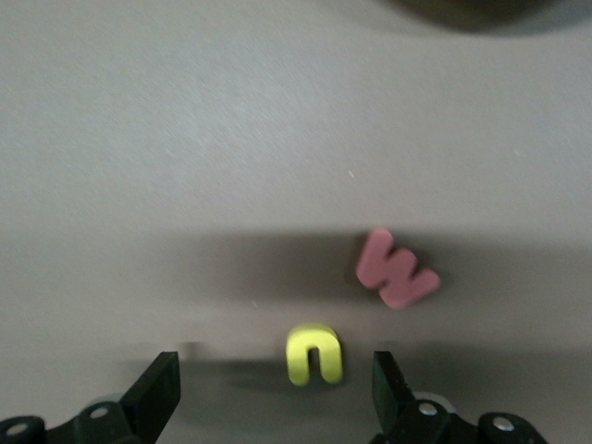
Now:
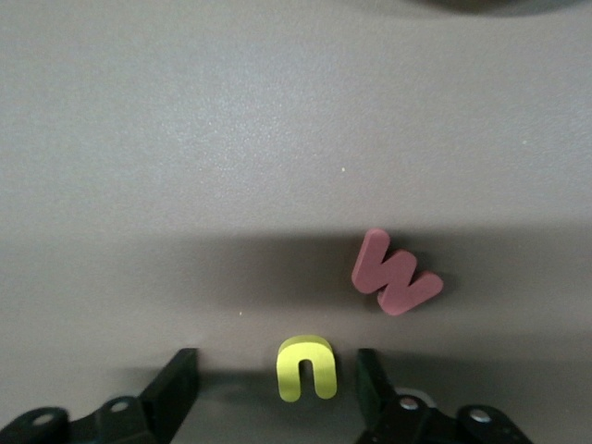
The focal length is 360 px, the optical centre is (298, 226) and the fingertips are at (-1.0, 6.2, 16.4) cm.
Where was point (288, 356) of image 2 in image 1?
[297, 343]
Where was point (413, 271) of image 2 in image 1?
[414, 268]
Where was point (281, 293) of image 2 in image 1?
[292, 286]
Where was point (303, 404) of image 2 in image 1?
[310, 387]
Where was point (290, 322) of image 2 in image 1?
[300, 312]
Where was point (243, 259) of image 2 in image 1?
[258, 254]
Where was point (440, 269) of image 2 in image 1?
[438, 267]
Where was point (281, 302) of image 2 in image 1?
[292, 293]
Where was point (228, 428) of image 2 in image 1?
[239, 408]
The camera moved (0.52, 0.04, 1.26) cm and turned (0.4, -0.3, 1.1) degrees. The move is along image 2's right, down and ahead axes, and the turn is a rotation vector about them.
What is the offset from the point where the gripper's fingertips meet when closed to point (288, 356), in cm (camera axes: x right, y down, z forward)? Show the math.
Same point in image 1: (297, 343)
Lens distortion: small
Without the rotation = (297, 343) rotated by (-0.4, 0.3, -1.1) degrees = (301, 346)
Disparity in x = 301 - 288 = 13 px
Pixels from centre = 301 - 298 = 3 px
Depth = (focal length · move right - pixels from centre · move ahead) / disparity = (360 · 0.52 - 3 · 1.26) / 13 = (187.2 - 3.78) / 13 = 183.42 / 13 = 14.1 cm
Right of the camera = (x - centre x) · depth / focal length = (288 - 298) · 14.1 / 360 = -0.4 cm
Down from the camera = (y - centre y) · depth / focal length = (356 - 226) · 14.1 / 360 = 5.1 cm
From the fingertips = (right, down, depth) - fingertips = (-0.4, 5.1, 14.1) - (-1.0, 6.2, 16.4) = (0.6, -1.1, -2.3) cm
Between the fingers? maybe
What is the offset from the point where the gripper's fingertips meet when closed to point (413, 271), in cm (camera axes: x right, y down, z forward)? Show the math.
Same point in image 1: (414, 268)
Lens distortion: small
Without the rotation = (414, 268) rotated by (-0.4, 0.3, -1.1) degrees = (417, 268)
Disparity in x = 417 - 413 = 4 px, too small to triangulate
Depth ≈ 14.5 cm
Right of the camera = (x - centre x) · depth / focal length = (413 - 298) · 14.5 / 360 = 4.6 cm
Down from the camera = (y - centre y) · depth / focal length = (271 - 226) · 14.5 / 360 = 1.8 cm
From the fingertips = (right, down, depth) - fingertips = (4.6, 1.8, 14.5) - (-1.0, 6.2, 16.4) = (5.6, -4.4, -1.9) cm
Between the fingers? no
